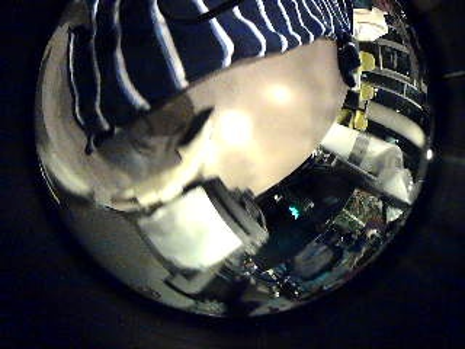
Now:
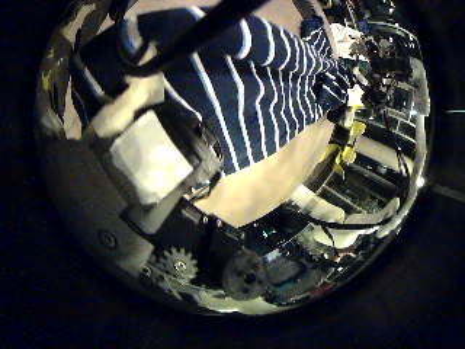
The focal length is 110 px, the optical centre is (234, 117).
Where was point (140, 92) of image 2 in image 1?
moved
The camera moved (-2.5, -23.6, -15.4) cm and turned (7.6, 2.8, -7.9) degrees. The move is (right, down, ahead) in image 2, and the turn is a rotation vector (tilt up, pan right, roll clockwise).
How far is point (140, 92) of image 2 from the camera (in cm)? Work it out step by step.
Same point in image 1: it moved, so can't triangulate
Depth by eye ≈ 11.0 cm
